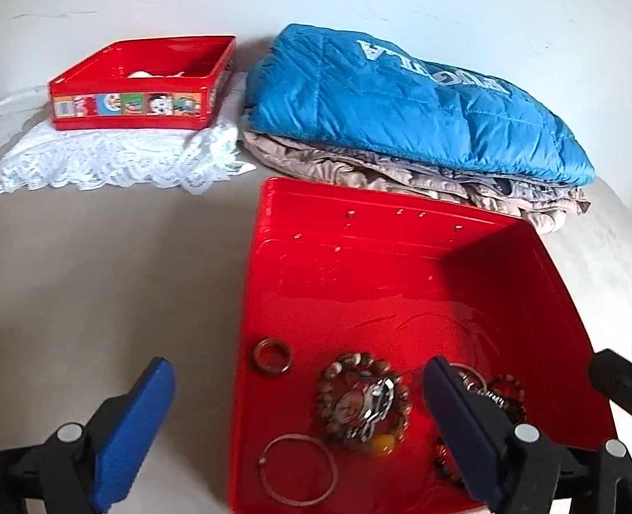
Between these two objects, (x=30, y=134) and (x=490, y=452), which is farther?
(x=30, y=134)

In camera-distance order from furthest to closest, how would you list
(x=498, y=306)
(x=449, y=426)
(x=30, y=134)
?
(x=30, y=134), (x=498, y=306), (x=449, y=426)

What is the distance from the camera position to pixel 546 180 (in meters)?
0.39

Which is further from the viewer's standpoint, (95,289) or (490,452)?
(95,289)

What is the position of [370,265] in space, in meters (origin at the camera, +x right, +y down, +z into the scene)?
(0.048, 0.008, 0.308)

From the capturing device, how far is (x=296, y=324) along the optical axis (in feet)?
0.83

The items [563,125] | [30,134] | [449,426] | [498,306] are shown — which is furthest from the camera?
[563,125]

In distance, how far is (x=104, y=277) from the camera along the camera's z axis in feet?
0.81

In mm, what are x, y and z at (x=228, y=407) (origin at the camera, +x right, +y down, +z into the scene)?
(-54, 94, 201)

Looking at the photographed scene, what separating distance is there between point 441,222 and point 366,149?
4.66 inches

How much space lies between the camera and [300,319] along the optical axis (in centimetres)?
25.8

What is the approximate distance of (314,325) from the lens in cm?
25.7

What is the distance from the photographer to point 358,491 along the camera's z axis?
0.584 feet

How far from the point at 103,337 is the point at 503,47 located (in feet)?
2.44

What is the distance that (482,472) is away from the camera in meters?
0.06

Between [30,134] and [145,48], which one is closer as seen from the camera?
[30,134]

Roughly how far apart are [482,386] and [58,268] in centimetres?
36.1

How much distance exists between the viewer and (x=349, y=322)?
26.4 centimetres

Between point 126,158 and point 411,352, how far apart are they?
33.0cm

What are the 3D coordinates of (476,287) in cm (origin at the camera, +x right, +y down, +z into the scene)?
(15.4, 2.8, 31.2)

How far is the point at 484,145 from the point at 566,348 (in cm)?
24.0

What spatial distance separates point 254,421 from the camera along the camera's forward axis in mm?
199

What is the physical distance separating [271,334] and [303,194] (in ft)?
0.35
